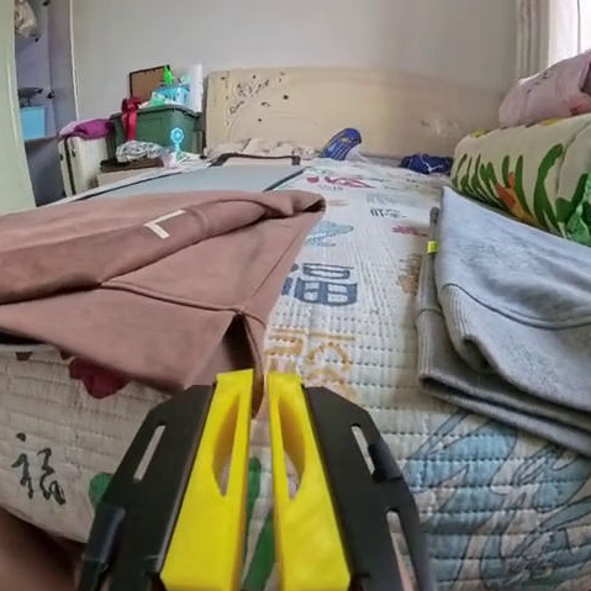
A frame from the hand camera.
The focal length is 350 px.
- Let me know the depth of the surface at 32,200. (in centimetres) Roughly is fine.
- 305 cm
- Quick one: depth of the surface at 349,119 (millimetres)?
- 2890 mm
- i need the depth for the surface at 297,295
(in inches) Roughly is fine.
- 14 in
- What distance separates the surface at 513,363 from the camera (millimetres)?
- 233 mm
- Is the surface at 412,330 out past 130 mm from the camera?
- yes
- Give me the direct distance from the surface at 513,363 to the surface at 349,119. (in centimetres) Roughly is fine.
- 311 cm
